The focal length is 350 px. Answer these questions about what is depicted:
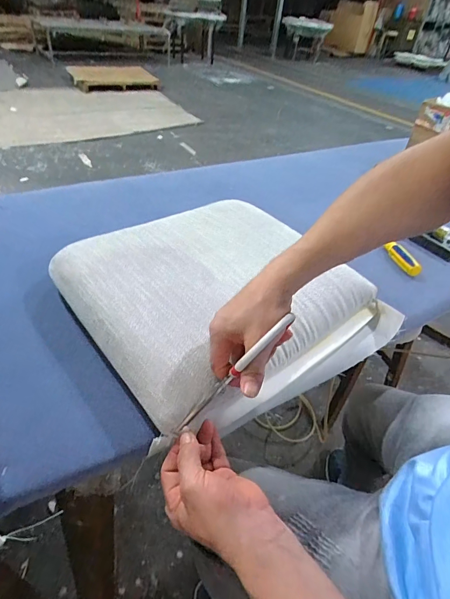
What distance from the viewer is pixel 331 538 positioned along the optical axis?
1.332 feet

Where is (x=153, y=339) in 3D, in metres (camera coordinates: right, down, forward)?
(-0.091, 0.051, 0.447)

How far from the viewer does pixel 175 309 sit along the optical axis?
49.3 cm

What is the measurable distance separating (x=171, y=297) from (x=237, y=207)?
1.015 feet

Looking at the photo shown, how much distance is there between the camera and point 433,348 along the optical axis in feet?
5.119

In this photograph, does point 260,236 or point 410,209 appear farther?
point 260,236

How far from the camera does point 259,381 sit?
0.374 metres

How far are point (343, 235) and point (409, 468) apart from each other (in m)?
0.286

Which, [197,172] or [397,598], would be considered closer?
[397,598]

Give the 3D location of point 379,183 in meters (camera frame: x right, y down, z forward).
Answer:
(0.155, -0.116, 0.354)

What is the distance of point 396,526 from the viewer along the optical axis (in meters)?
0.377

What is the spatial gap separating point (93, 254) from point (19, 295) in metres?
0.153

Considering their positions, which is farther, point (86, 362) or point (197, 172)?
point (197, 172)

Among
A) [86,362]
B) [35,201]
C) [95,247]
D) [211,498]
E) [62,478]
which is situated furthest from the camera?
[35,201]

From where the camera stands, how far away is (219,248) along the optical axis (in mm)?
620

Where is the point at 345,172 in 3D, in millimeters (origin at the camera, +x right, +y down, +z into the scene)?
(390, -410, 1139)

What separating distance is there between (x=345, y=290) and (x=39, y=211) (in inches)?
26.36

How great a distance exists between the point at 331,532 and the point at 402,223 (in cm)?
36.0

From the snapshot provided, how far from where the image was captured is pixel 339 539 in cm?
40.4

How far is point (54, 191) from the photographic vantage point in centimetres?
88.2

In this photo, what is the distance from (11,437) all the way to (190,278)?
30.7 cm

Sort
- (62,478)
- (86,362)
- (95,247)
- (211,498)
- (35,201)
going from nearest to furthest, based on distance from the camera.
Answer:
(211,498), (62,478), (86,362), (95,247), (35,201)

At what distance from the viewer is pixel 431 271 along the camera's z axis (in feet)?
2.407
